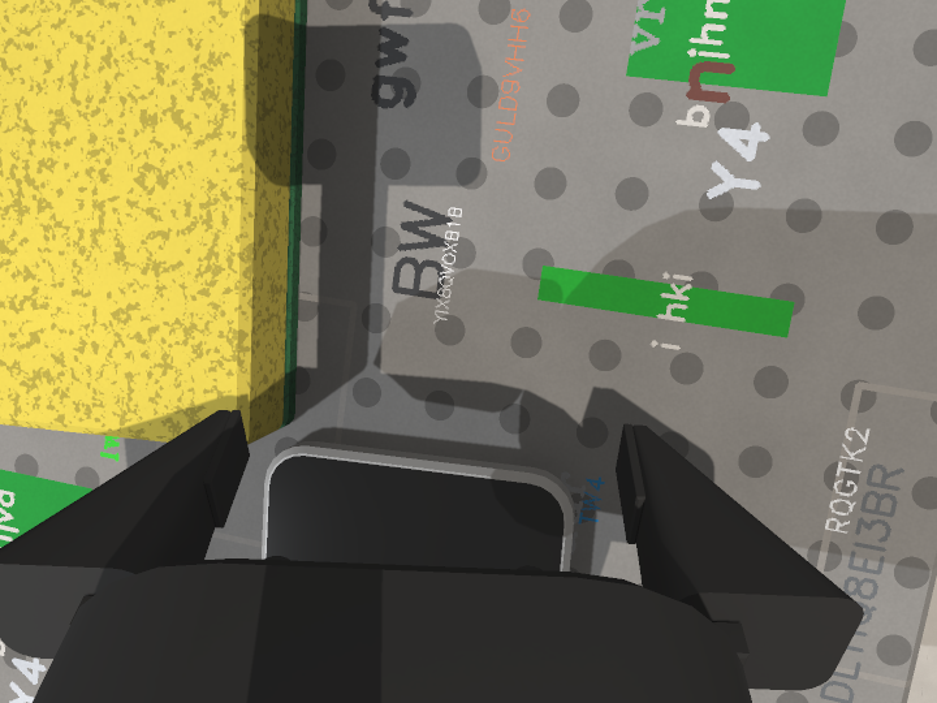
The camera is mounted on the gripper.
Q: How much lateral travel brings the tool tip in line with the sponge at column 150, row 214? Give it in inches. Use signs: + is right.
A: -2
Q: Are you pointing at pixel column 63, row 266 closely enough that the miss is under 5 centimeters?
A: no
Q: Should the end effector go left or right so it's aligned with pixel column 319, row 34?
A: left
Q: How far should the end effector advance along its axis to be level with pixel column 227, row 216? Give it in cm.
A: 3
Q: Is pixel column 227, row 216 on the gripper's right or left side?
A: left
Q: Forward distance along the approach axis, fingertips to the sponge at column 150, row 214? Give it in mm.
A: 29
